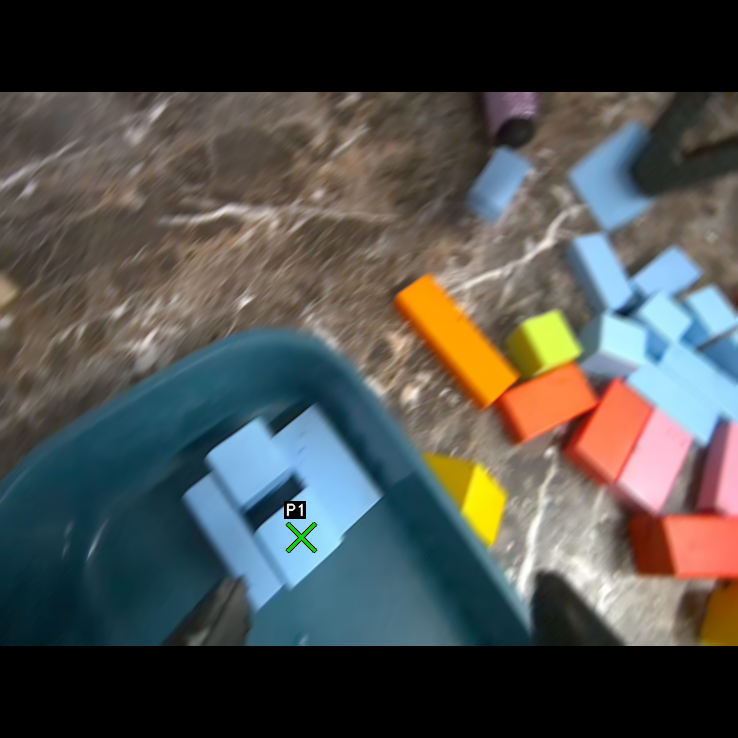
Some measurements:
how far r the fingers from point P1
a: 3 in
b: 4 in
b
